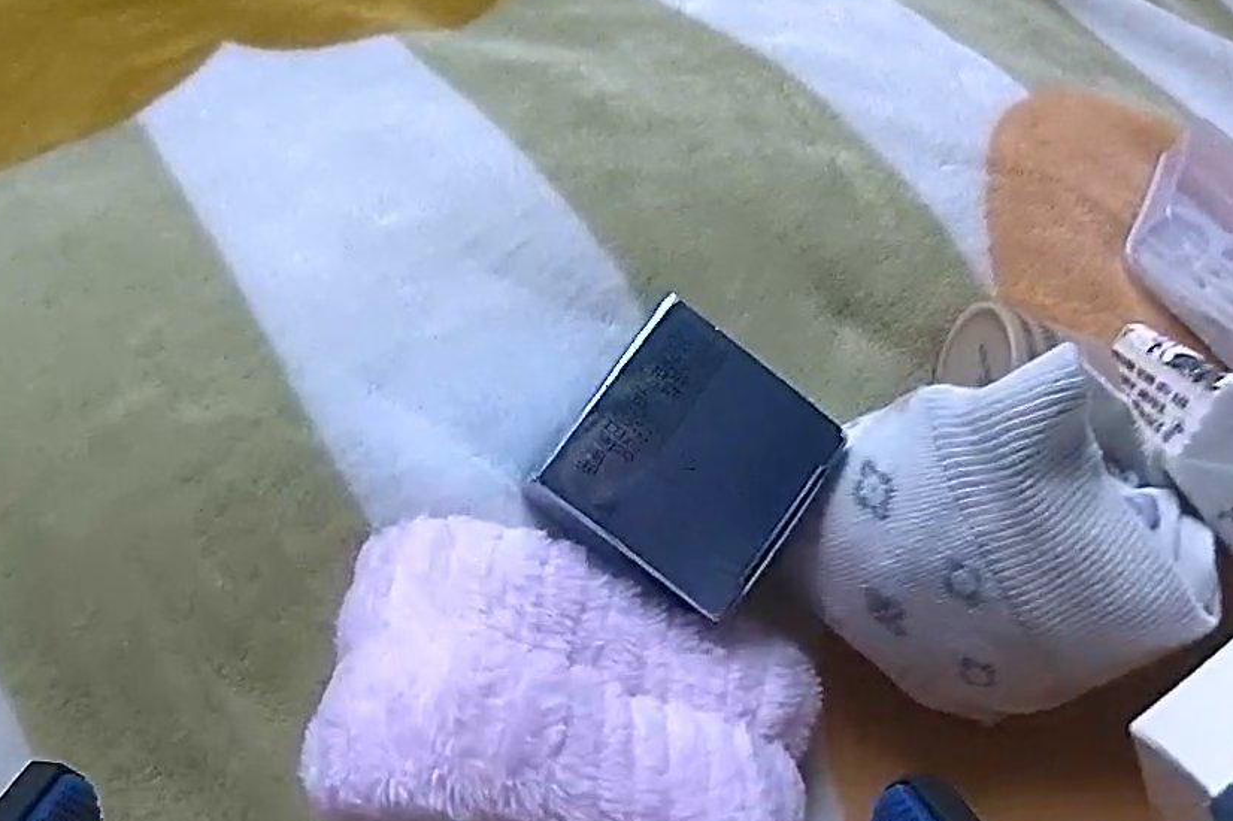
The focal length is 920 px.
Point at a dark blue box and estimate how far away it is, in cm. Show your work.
Location: (690, 484)
Opposite edges: (617, 567), (768, 365)
Apparent span = sqrt((768 - 617)^2 + (567 - 365)^2) = 252 px
Actual span ≈ 4.0 cm
Depth = focal length * actual span / apparent span = 920 * 4.0 / 252 = 14.6 cm
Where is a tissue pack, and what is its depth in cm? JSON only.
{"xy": [1220, 450], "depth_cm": 12.0}
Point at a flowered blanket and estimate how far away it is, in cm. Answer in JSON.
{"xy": [260, 241], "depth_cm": 18.6}
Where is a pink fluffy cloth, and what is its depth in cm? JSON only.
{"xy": [560, 766], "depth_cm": 11.9}
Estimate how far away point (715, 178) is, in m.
0.183
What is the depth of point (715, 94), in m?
0.193
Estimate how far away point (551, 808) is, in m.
0.117
